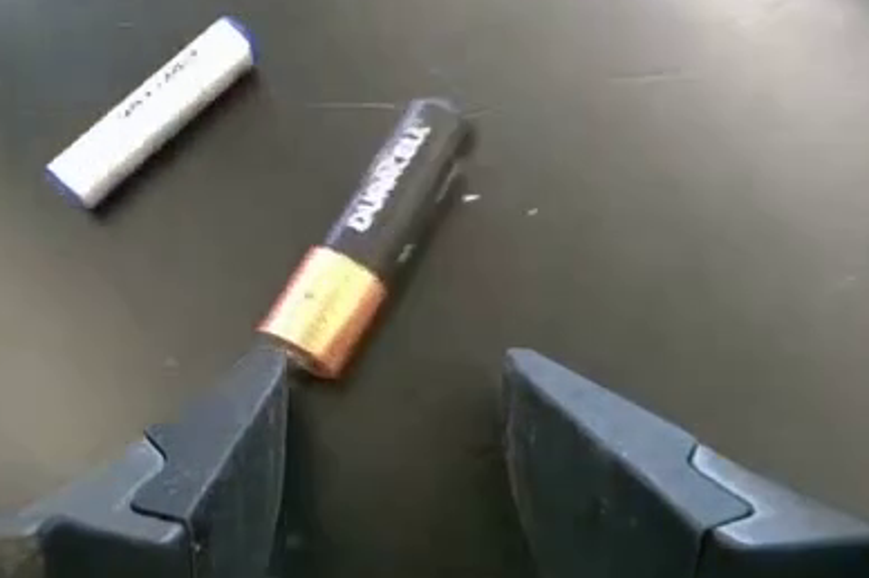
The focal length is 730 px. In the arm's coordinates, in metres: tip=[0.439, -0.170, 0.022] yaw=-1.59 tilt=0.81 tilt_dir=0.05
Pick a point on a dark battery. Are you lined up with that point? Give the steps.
Dark battery: at (368, 236)
Going straight down, the gripper lands at: (395, 395)
Offset right in the image ≈ -0.003 m
Offset up in the image ≈ 0.023 m
Image right, in the arm's axes = (cos(yaw), sin(yaw)) = (cos(-1.59), sin(-1.59)) = (-0.019, -1.000)
Image up, in the arm's axes = (-sin(yaw), cos(yaw)) = (1.000, -0.019)
Move = offset right * image right + offset up * image up = -0.003 * (-0.019, -1.000) + 0.023 * (1.000, -0.019) = (0.023, 0.003) m
Target = tip + move = (0.439, -0.170) + (0.023, 0.003) = (0.462, -0.167) m
Distance to move = sqrt(0.023^2 + 0.003^2) = 0.023 m
Lined up (within 0.02 m)? 0.023 >= 0.02, so no
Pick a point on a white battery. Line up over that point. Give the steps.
White battery: at (155, 110)
Going straight down, the gripper lands at: (395, 395)
Offset right in the image ≈ -0.040 m
Offset up in the image ≈ 0.047 m
Image right, in the arm's axes = (cos(yaw), sin(yaw)) = (cos(-1.59), sin(-1.59)) = (-0.019, -1.000)
Image up, in the arm's axes = (-sin(yaw), cos(yaw)) = (1.000, -0.019)
Move = offset right * image right + offset up * image up = -0.040 * (-0.019, -1.000) + 0.047 * (1.000, -0.019) = (0.048, 0.039) m
Target = tip + move = (0.439, -0.170) + (0.048, 0.039) = (0.487, -0.131) m
Distance to move = sqrt(0.048^2 + 0.039^2) = 0.062 m
Lined up before the move (within 0.02 m)? 0.062 >= 0.02, so no
